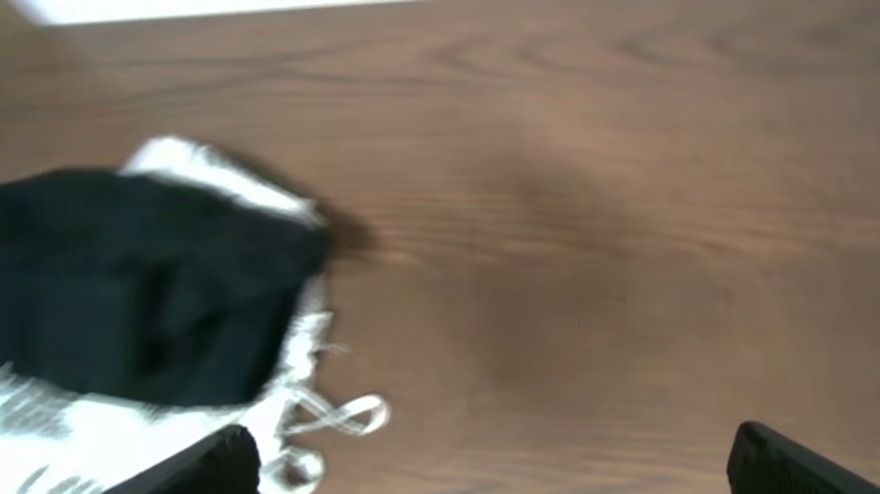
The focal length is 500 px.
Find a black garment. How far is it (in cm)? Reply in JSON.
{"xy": [150, 275], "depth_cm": 29.7}
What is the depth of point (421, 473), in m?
0.373
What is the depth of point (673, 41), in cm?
52.3
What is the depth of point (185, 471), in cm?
7.4
